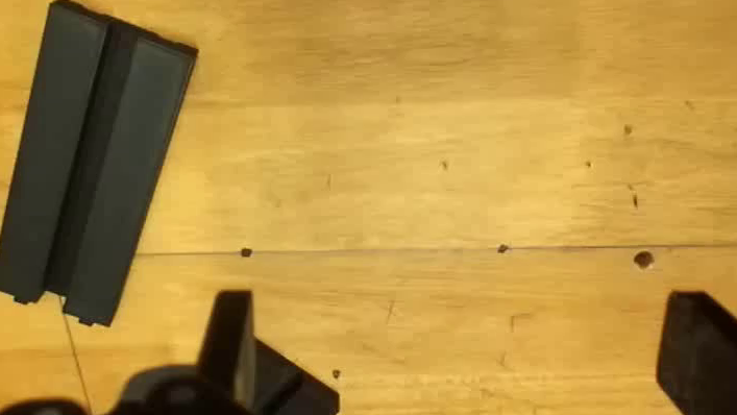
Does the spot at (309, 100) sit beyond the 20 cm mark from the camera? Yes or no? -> Yes.
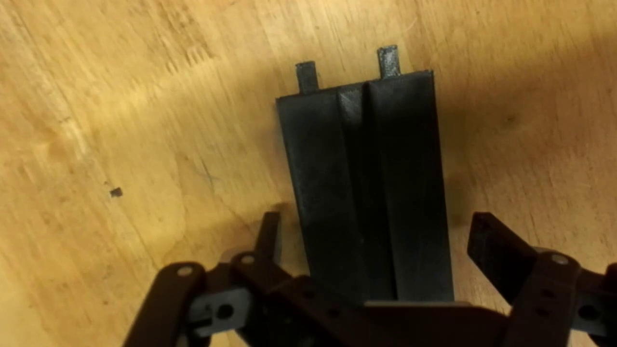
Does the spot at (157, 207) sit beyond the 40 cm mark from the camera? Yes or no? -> No.
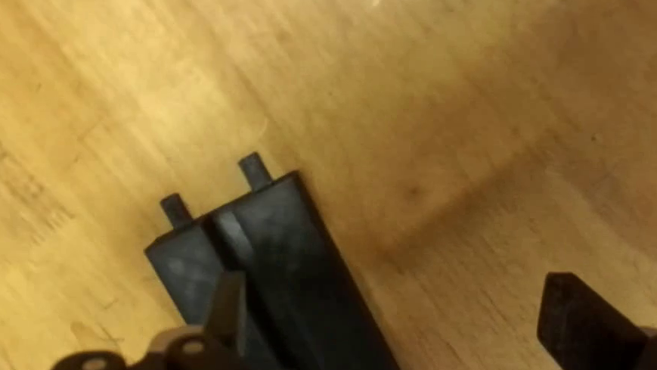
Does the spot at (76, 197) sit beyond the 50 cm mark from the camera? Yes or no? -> No.
